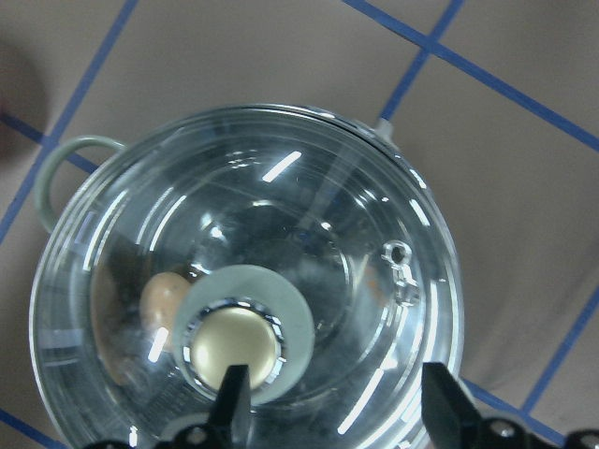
pixel (x=357, y=251) depth value - 31.9 centimetres
closest to lens, pixel (x=31, y=236) or pixel (x=280, y=226) - pixel (x=280, y=226)
3D distance between pixel (x=357, y=251) and pixel (x=524, y=168) - 16.6 centimetres
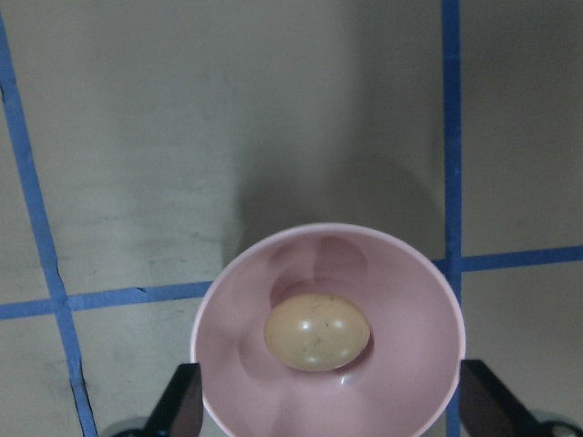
pixel (x=499, y=16) depth value - 23.3 centimetres
3D distance between pixel (x=541, y=267) and pixel (x=499, y=16) - 15.2 centimetres
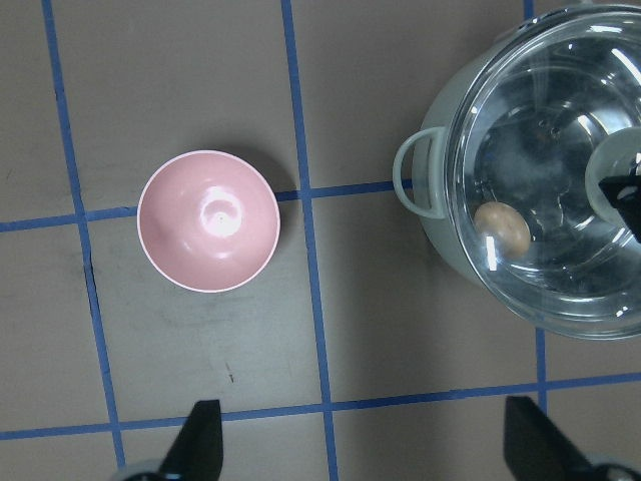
pixel (x=76, y=289) depth value - 50.3 centimetres
3D distance between pixel (x=377, y=343) and pixel (x=216, y=390) - 18.6 centimetres
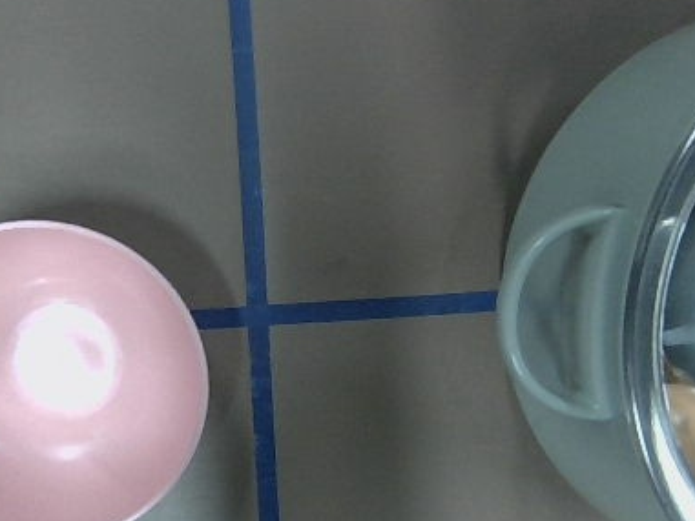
pixel (x=670, y=498) depth value - 28.3 centimetres
3D distance between pixel (x=383, y=77) and pixel (x=150, y=81) - 10.6 centimetres
